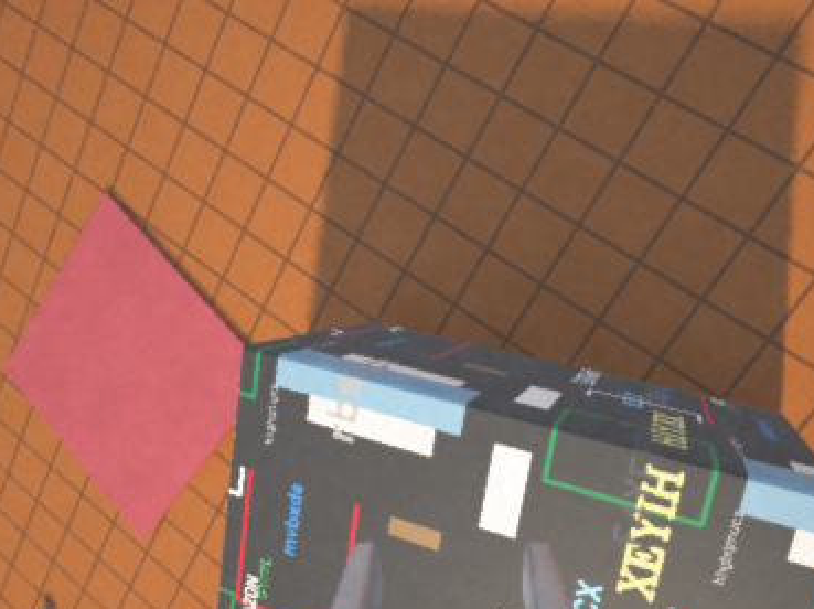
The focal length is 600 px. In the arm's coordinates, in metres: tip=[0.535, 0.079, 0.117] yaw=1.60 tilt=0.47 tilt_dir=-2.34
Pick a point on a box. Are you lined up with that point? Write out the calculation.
Box: pixel (453, 504)
Where the gripper would land: (503, 494)
Error right in the picture: about -0.011 m
Error up in the picture: about -0.004 m
Picture right, in the arm's axes = (cos(yaw), sin(yaw)) = (cos(1.60), sin(1.60)) = (-0.029, 1.000)
Picture up, in the arm's axes = (-sin(yaw), cos(yaw)) = (-1.000, -0.029)
Move = error right * picture right + error up * picture up = -0.011 * (-0.029, 1.000) + (-0.004) * (-1.000, -0.029) = (0.004, -0.011) m
Target = tip + move = (0.535, 0.079) + (0.004, -0.011) = (0.539, 0.068) m
Distance to move = sqrt(0.004^2 + (-0.011)^2) = 0.012 m
Lined up (within 0.02 m)? 0.012 < 0.02, so yes
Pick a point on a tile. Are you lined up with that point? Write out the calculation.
Tile: pixel (131, 367)
Where the gripper would land: (503, 494)
Error right in the picture: about -0.173 m
Error up in the picture: about 0.007 m
Picture right, in the arm's axes = (cos(yaw), sin(yaw)) = (cos(1.60), sin(1.60)) = (-0.029, 1.000)
Picture up, in the arm's axes = (-sin(yaw), cos(yaw)) = (-1.000, -0.029)
Move = error right * picture right + error up * picture up = -0.173 * (-0.029, 1.000) + 0.007 * (-1.000, -0.029) = (-0.002, -0.173) m
Target = tip + move = (0.535, 0.079) + (-0.002, -0.173) = (0.533, -0.094) m
Distance to move = sqrt((-0.002)^2 + (-0.173)^2) = 0.173 m
Lined up (within 0.02 m)? 0.173 >= 0.02, so no
